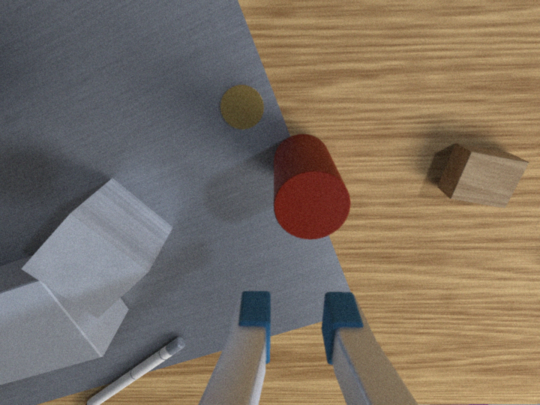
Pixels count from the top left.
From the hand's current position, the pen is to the left.
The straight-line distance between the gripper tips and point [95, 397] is 25.6 cm.
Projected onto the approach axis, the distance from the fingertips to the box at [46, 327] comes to 5.9 cm.
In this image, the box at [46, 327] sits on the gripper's left.
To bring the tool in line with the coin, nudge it left.
